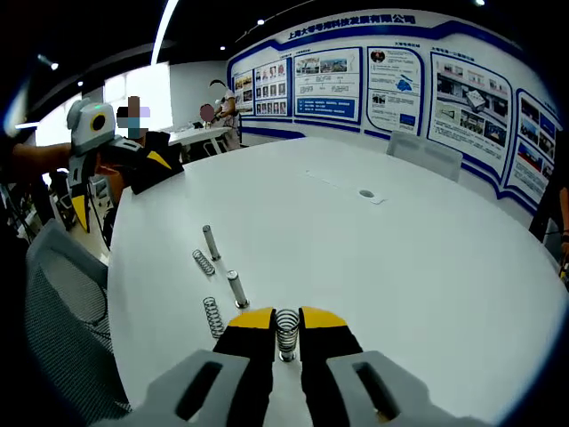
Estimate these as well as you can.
<question>What is the true 3D distance from the point at (378, 295) to the small coiled steel spring at (286, 331)? In centimeters, please. Number only.</question>
<answer>16.3</answer>
<question>What is the true 3D distance from the point at (428, 112) to the short cylindrical metal pin at (284, 356)? In centimeters, please. Number only.</question>
<answer>216.9</answer>
<question>What is the true 3D distance from the point at (372, 324) to the point at (195, 147)? In centimeters, please. Number only.</question>
<answer>266.3</answer>
<question>What is the true 3D distance from the point at (213, 127) to the point at (234, 81)? In centimeters, please. Number only.</question>
<answer>233.1</answer>
<question>i need the depth for the point at (372, 324)
In centimeters, please. Number only.</question>
<answer>17.8</answer>
<question>please estimate depth for the small coiled steel spring at (286, 331)
In centimeters, please. Number only.</question>
<answer>10.3</answer>
